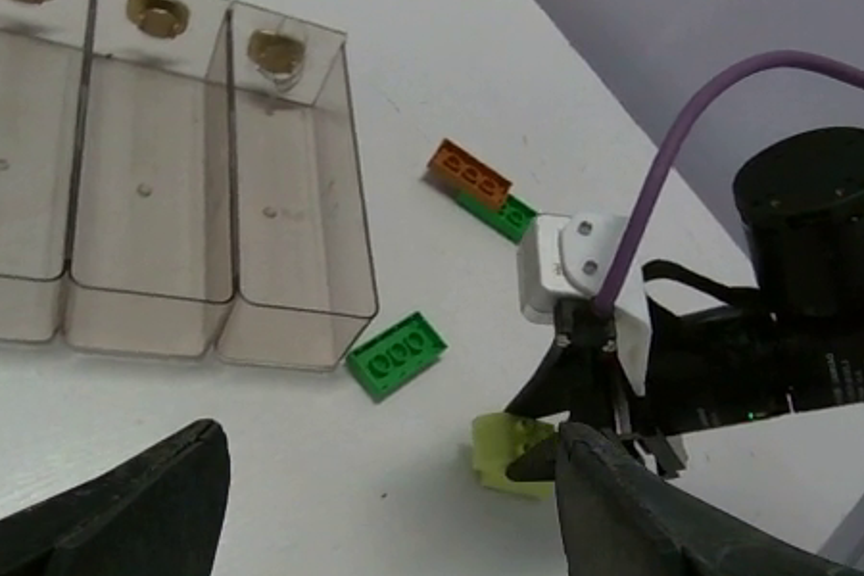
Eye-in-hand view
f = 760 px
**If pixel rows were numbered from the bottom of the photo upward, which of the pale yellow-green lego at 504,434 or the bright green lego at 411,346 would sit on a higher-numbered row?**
The bright green lego.

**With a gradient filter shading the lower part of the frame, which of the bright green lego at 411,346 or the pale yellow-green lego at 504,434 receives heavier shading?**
The pale yellow-green lego.

